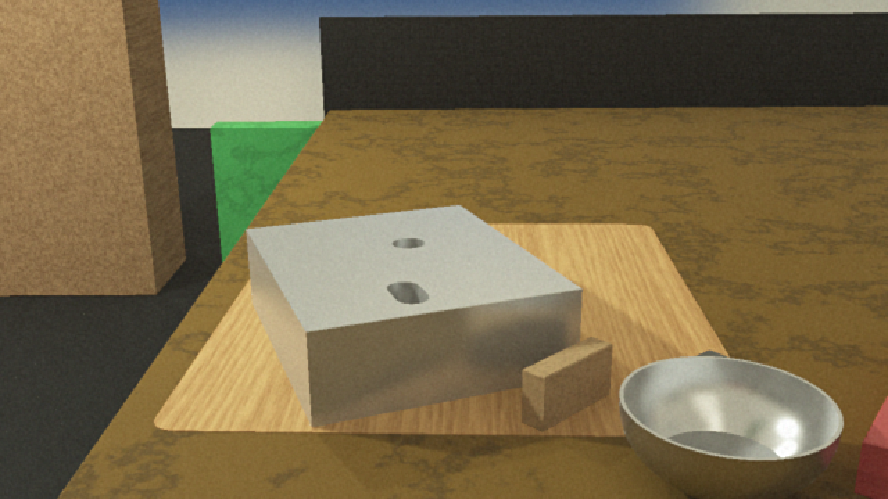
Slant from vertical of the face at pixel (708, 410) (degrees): 41 degrees
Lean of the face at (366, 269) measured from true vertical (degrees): 90 degrees
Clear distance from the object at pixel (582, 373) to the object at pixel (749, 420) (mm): 41 millimeters
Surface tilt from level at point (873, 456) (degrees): 90 degrees
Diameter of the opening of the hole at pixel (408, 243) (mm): 25 millimeters
